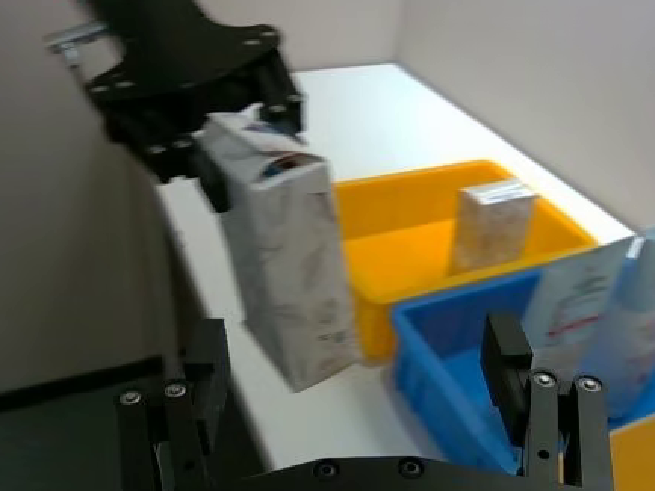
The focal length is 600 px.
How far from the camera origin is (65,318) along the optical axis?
3.829 feet

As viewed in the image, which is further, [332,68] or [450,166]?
[332,68]

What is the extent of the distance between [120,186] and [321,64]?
417 millimetres

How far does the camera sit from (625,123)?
678mm

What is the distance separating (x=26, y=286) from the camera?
1.096 meters

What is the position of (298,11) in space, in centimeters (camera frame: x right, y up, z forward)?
(-4.8, 39.0, 100.3)

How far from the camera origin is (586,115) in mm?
728

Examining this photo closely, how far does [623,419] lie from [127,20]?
17.84 inches

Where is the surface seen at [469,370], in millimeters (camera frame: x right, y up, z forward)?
(121, -107, 501)

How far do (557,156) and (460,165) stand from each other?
0.204 metres

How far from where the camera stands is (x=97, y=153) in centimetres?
100.2

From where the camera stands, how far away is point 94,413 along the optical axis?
47.21 inches

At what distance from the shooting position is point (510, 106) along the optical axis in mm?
849

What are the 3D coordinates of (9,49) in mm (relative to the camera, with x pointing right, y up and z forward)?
(-460, 285, 871)

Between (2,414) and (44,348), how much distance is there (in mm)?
167

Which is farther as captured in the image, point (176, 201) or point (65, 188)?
point (65, 188)

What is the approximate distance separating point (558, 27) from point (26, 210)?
871 mm

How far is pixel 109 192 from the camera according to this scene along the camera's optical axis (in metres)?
1.049

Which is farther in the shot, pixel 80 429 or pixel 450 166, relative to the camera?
pixel 80 429

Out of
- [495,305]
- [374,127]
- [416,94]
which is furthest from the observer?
[416,94]

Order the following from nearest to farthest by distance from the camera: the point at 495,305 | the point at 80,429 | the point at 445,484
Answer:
the point at 445,484
the point at 495,305
the point at 80,429

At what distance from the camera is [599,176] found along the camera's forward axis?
28.92 inches

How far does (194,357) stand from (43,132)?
0.913m
